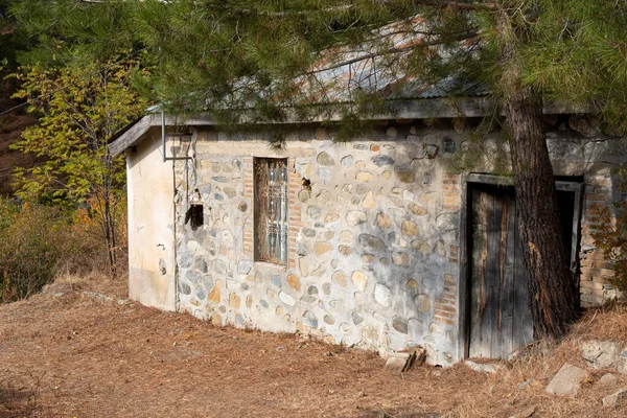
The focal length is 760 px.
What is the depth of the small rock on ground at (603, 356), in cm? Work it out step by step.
Edge pixels: (581, 351), (621, 351)
Real span ≈ 31.3 cm
Span in pixels = 621 − 581 = 40 px
Depth = focal length × real span ÷ span in pixels = 760 × 31.3 ÷ 40 = 594.7 cm
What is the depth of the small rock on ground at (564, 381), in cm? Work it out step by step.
Edge pixels: (577, 366), (557, 396)
Real span ≈ 27.3 cm
Span in pixels = √((577 − 557)² + (396 − 366)²) = 36 px
Depth = focal length × real span ÷ span in pixels = 760 × 27.3 ÷ 36 = 576.3 cm
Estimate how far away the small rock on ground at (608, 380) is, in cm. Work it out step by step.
Edge pixels: (597, 382), (617, 379)
Real span ≈ 15.5 cm
Span in pixels = √((617 − 597)² + (382 − 379)²) = 20 px
Depth = focal length × real span ÷ span in pixels = 760 × 15.5 ÷ 20 = 589.0 cm
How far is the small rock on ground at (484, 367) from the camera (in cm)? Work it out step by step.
Edge pixels: (463, 363), (505, 368)
Real span ≈ 41.5 cm
Span in pixels = √((505 − 463)² + (368 − 363)²) = 42 px
Depth = focal length × real span ÷ span in pixels = 760 × 41.5 ÷ 42 = 751.0 cm
